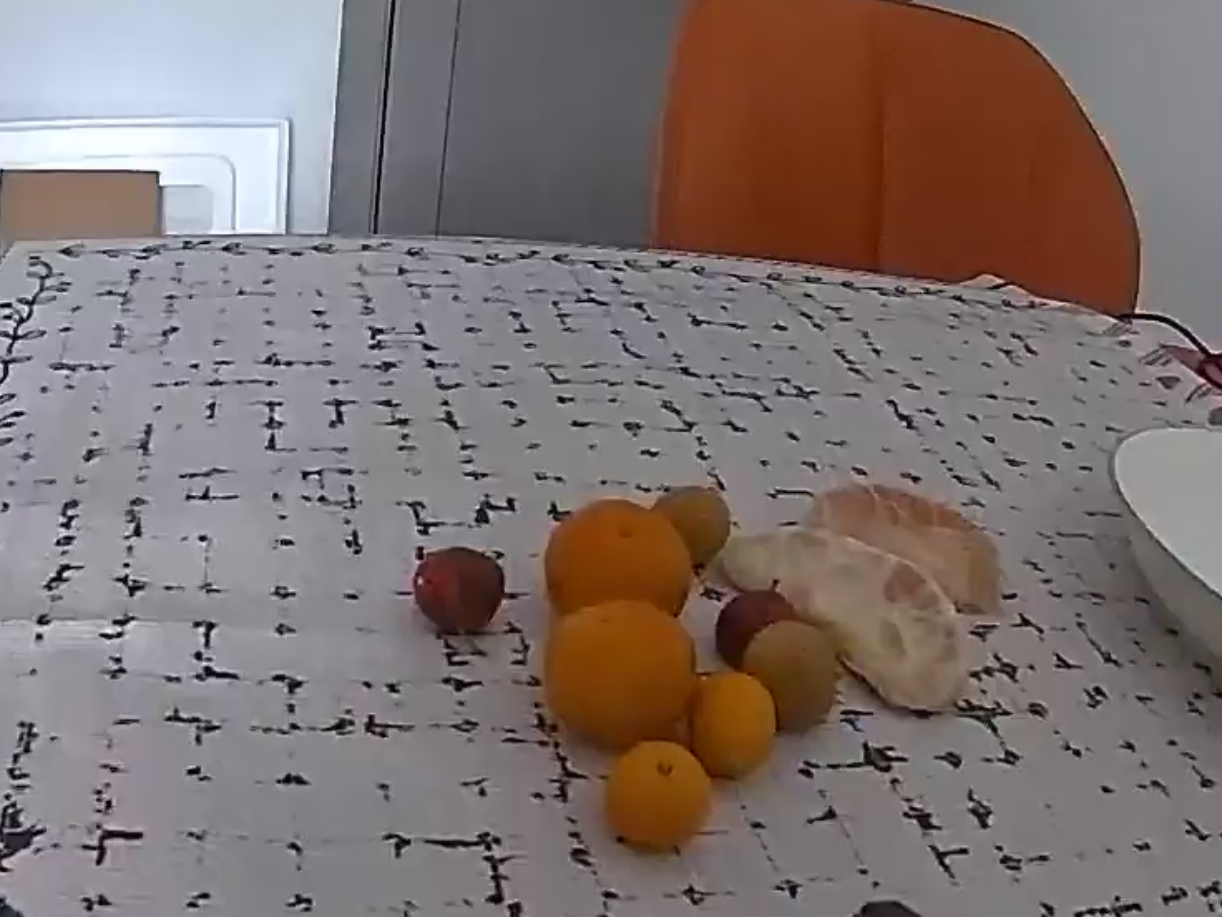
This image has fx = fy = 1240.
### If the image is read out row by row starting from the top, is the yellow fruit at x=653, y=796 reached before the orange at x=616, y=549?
no

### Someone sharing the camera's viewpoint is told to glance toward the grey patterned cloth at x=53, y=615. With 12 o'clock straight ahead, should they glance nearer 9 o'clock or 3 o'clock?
9 o'clock

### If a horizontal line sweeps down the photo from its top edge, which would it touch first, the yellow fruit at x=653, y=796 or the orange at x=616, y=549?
the orange

